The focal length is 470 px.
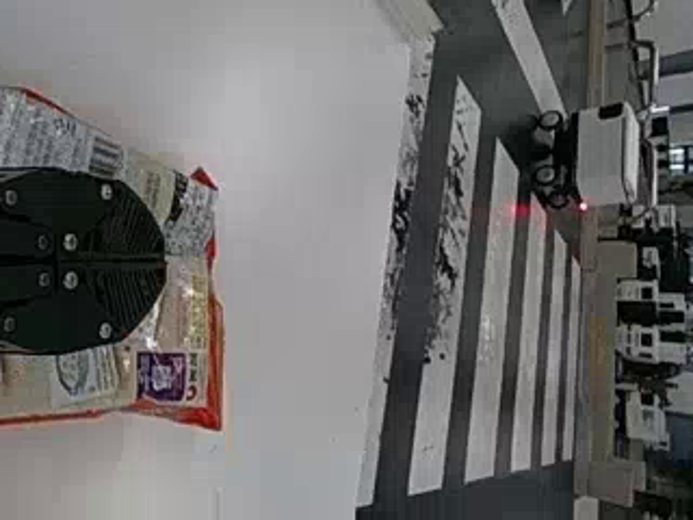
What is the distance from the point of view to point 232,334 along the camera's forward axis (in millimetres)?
364

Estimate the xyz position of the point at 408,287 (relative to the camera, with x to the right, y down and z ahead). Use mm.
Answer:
(285, 127, 2241)

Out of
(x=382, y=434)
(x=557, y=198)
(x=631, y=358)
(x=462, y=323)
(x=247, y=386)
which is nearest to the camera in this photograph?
(x=247, y=386)

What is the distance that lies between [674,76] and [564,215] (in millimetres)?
9285

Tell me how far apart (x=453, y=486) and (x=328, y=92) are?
8.936ft

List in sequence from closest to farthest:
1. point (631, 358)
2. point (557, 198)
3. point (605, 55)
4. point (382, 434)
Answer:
point (382, 434), point (557, 198), point (605, 55), point (631, 358)

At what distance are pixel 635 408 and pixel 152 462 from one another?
9035 mm

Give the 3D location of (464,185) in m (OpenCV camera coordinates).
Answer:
(0.691, -0.442, 2.838)

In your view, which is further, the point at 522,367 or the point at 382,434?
the point at 522,367

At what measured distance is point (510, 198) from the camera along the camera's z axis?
357.2 centimetres

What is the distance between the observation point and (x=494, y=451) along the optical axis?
10.714ft

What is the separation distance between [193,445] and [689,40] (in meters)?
12.916

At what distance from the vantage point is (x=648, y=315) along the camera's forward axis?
315.13 inches

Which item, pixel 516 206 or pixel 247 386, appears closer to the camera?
pixel 247 386

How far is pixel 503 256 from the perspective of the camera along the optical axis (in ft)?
11.267

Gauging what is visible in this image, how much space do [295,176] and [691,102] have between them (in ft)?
48.993

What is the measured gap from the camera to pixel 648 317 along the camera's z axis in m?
8.013

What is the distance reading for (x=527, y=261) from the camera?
156.57 inches

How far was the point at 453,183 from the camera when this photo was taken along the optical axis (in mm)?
2693

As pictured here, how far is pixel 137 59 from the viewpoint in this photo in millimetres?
301

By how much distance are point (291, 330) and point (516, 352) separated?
359.1cm

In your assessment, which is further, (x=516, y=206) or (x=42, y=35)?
(x=516, y=206)

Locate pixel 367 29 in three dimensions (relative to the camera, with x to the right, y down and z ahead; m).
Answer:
(0.022, -0.258, 0.527)
